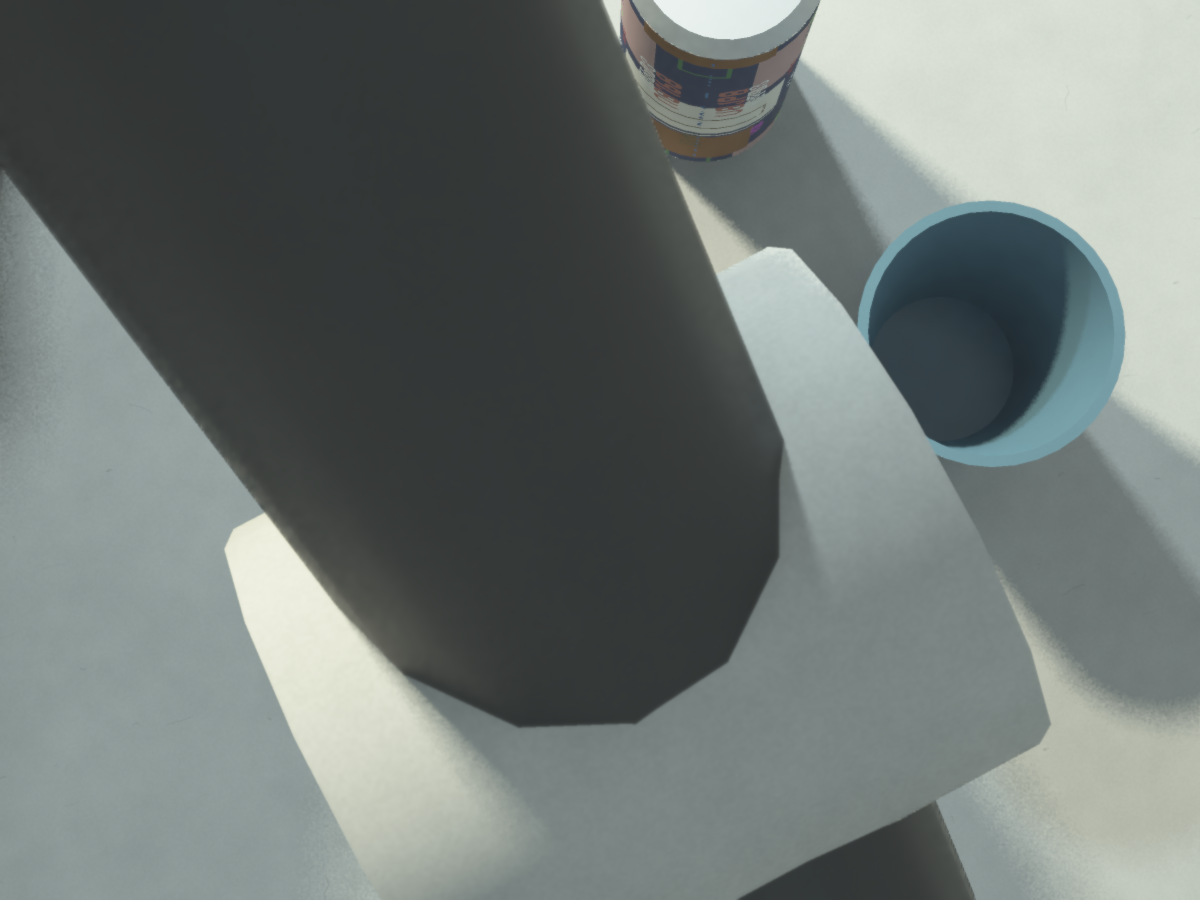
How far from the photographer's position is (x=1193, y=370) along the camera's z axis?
0.68 m

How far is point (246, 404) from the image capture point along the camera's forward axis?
209 millimetres

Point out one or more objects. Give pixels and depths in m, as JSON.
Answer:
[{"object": "cup", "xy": [995, 330], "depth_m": 0.674}]

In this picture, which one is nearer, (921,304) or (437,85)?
(437,85)

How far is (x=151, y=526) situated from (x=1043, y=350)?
0.915ft

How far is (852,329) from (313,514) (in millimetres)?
75

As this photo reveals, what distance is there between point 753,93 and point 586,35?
40.4 cm

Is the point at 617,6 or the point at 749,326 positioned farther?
the point at 617,6

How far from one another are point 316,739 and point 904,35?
18.88 inches

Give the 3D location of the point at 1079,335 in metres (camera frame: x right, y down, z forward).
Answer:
(0.136, -0.033, 0.614)

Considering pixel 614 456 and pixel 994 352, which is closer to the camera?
pixel 614 456

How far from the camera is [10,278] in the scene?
0.68 meters

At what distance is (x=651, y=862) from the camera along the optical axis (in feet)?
0.86

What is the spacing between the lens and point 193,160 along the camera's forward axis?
0.18 m

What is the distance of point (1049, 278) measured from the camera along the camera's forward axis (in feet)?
2.03

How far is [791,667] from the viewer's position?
0.841 feet

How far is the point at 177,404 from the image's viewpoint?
2.218 ft

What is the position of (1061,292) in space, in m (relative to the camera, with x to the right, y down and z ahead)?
(0.132, -0.045, 0.618)
